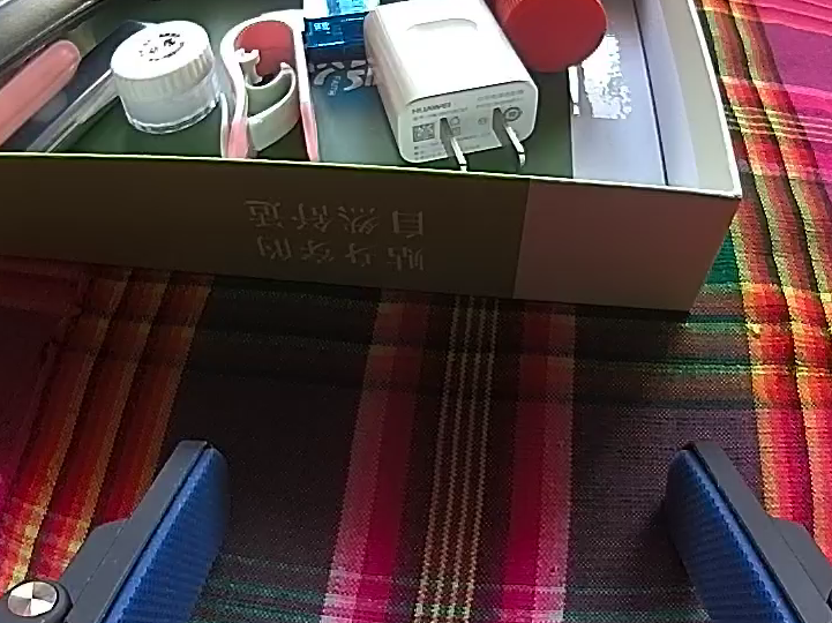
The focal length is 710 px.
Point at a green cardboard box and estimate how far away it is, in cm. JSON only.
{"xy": [263, 224], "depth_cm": 13.0}
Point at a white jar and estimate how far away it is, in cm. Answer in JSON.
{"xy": [165, 74], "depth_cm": 16.0}
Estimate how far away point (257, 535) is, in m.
0.115
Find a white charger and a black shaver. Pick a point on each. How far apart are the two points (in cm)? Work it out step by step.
White charger: pixel (454, 80), depth ≈ 15.3 cm
Black shaver: pixel (32, 16), depth ≈ 15.7 cm
Gap in the image plane ≈ 11.3 cm
Depth gap = 15.7 - 15.3 = 0.4 cm
Distance = √(gap in the image plane² + depth gap²) = √(11.3² + 0.4²) = 11.3 cm
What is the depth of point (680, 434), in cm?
12.5
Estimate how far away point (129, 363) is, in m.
0.135
